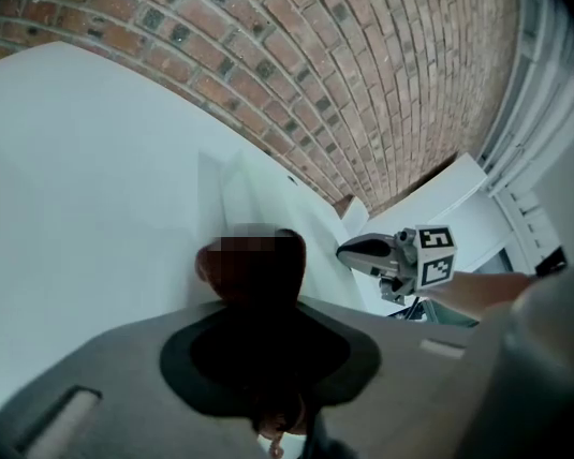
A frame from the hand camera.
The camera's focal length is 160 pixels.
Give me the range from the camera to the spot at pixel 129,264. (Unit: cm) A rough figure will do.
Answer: 9 cm
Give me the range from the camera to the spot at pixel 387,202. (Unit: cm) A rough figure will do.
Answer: 127 cm
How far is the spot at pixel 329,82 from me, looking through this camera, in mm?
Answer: 344 mm
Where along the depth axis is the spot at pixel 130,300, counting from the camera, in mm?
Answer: 78 mm
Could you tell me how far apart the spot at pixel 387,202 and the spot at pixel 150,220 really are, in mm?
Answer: 1528 mm
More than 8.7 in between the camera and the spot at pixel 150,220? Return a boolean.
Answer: False
